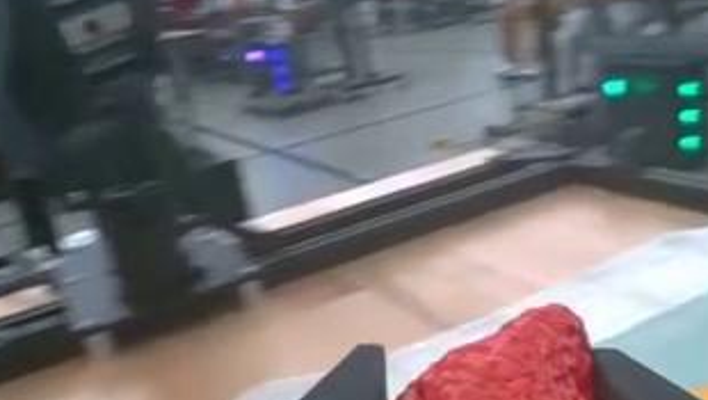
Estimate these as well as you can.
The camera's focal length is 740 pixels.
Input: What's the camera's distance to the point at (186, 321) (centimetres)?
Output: In camera coordinates, the point at (186, 321) has a depth of 51.2cm.
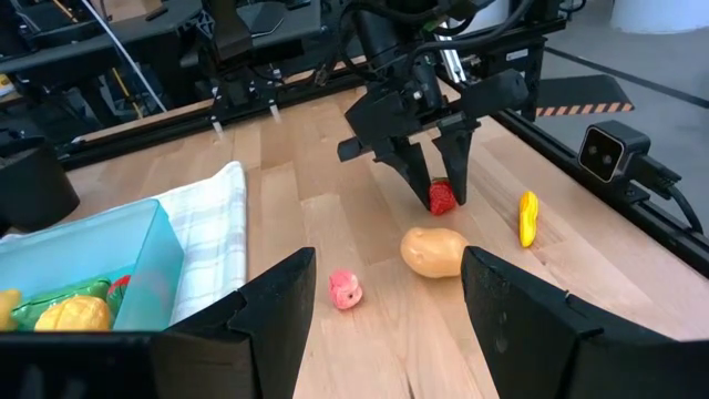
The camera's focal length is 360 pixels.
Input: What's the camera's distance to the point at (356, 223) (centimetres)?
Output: In camera coordinates, the point at (356, 223) has a depth of 37.7cm.
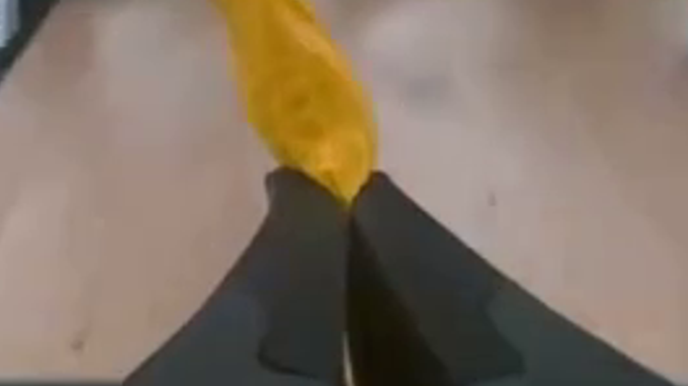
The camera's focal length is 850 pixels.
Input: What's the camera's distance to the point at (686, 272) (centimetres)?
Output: In camera coordinates, the point at (686, 272) has a depth of 28.4cm.
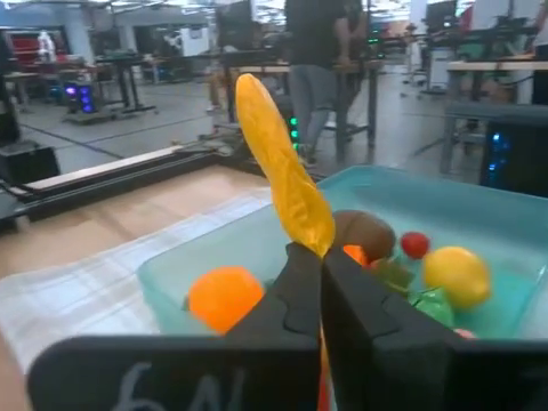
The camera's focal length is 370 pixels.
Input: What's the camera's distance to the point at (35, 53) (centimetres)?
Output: In camera coordinates, the point at (35, 53) has a depth of 489.2cm.
